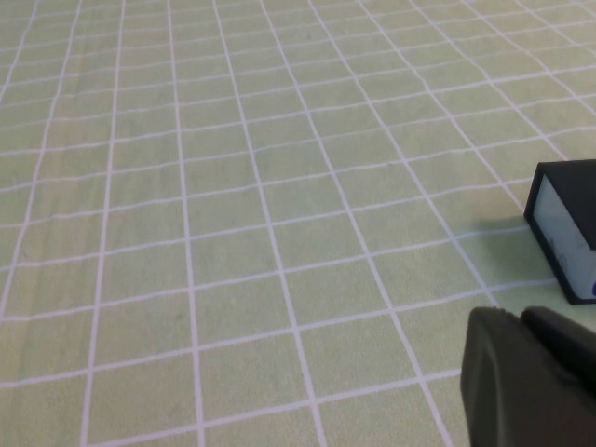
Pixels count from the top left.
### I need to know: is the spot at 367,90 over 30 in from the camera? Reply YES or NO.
NO

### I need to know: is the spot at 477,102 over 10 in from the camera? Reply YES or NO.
YES

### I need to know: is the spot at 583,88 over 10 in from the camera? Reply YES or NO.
YES

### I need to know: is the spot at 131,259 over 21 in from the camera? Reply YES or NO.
NO

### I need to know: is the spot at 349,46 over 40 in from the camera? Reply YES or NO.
NO

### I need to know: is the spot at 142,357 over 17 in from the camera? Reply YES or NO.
NO

